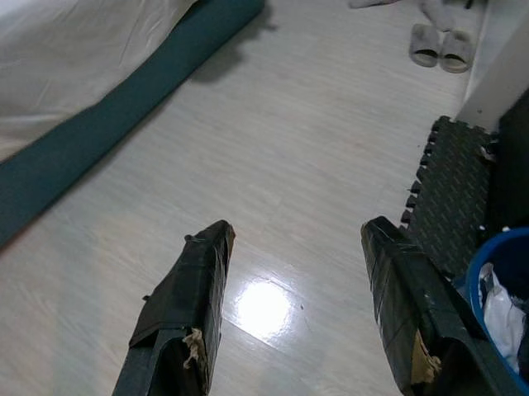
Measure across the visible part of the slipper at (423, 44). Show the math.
True size ≈ 10.7 cm
Endpoints: (410, 43), (439, 47)
Apparent size = √((439 − 410)² + (47 − 43)²) = 29 px
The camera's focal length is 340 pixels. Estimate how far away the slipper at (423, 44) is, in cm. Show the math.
Depth = focal length × true size / apparent size = 340 × 10.7 / 29 = 125.4 cm
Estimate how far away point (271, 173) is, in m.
0.939
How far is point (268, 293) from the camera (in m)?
0.741
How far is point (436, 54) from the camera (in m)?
1.262
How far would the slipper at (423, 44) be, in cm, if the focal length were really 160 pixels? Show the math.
Depth = focal length × true size / apparent size = 160 × 10.7 / 29 = 59.0 cm
